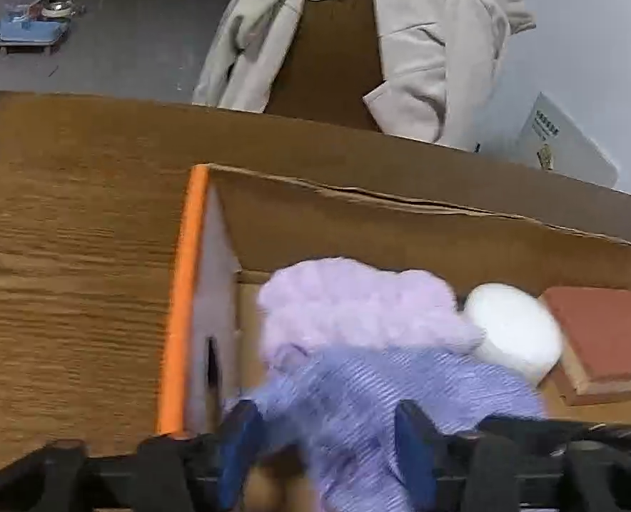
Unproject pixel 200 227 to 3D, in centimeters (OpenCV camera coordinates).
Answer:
(-4.5, -1.2, 20.8)

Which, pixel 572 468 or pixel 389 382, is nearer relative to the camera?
pixel 572 468

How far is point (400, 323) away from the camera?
0.780 ft

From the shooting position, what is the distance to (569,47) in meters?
1.257

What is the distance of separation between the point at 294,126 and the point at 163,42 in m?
2.453

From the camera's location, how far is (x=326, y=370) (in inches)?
6.85

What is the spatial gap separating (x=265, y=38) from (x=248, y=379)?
2.496ft

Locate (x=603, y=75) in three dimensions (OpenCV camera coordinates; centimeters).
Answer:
(70.1, -45.1, 111.9)

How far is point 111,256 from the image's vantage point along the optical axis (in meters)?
0.282

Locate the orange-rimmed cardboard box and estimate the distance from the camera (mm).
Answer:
(182, 298), 174 mm

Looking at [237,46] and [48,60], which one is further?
[48,60]

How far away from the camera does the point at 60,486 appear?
7.6 cm

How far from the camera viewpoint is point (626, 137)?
3.406 feet

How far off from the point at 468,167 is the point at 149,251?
0.306 meters

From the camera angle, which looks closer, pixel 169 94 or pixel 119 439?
pixel 119 439

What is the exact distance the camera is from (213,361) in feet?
0.634

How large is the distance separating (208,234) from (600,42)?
1.294 meters

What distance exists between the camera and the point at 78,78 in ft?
6.793

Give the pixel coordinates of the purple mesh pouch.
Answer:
(375, 405)
